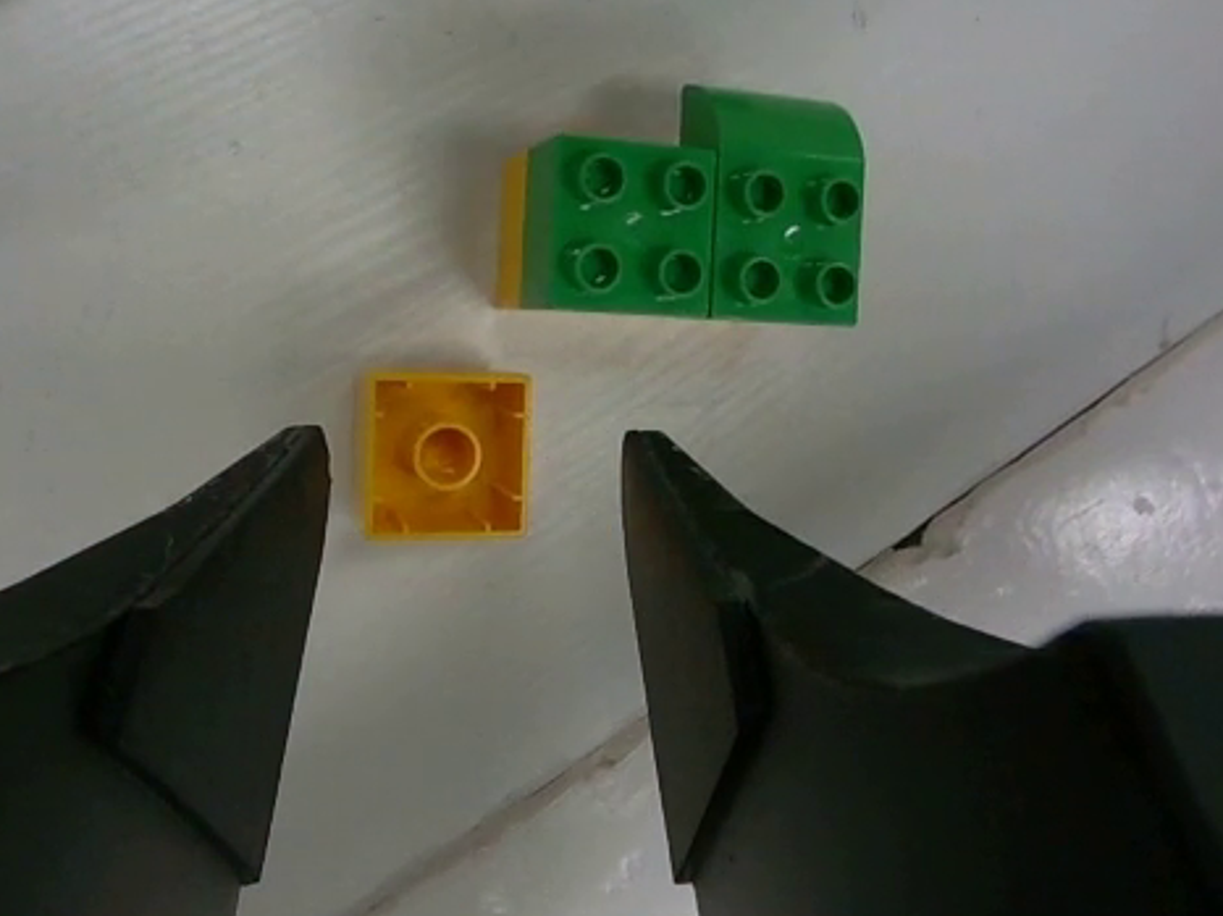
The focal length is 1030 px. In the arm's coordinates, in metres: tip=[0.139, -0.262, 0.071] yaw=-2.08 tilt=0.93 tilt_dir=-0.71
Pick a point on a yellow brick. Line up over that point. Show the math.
Yellow brick: pixel (447, 455)
Going straight down, the gripper lands at: (432, 429)
Gap right in the picture ≈ 0.003 m
Gap up in the picture ≈ -0.005 m
Picture right, in the arm's axes = (cos(yaw), sin(yaw)) = (cos(-2.08), sin(-2.08)) = (-0.487, -0.873)
Picture up, in the arm's axes = (-sin(yaw), cos(yaw)) = (0.873, -0.487)
Move = gap right × picture right + gap up × picture up = 0.003 × (-0.487, -0.873) + (-0.005) × (0.873, -0.487) = (-0.006, 0.000) m
New position = tip + move = (0.139, -0.262) + (-0.006, 0.000) = (0.133, -0.262) m
Length of the move = √((-0.006)² + 0.000²) = 0.006 m
Lined up to begin with (within 0.02 m)? 0.006 < 0.02, so yes
